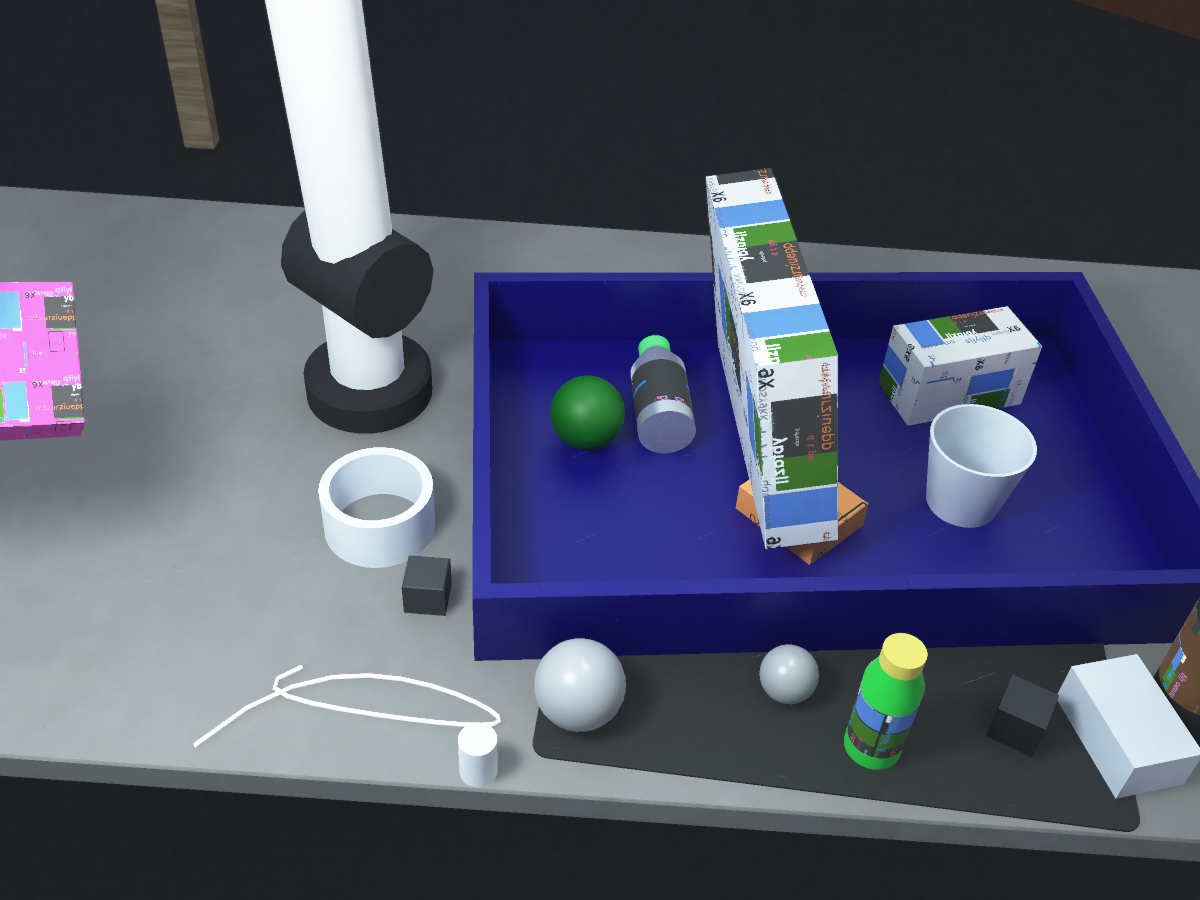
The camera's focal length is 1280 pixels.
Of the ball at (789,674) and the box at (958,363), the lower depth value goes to the ball.
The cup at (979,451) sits 113.2 cm from the camera.
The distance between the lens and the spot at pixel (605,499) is 111.3 cm.
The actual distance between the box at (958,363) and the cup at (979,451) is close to 8.6 cm.
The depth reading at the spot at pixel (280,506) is 109.3 cm.
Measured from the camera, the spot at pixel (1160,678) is 95.5 cm away.
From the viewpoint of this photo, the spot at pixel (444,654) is 99.0 cm away.
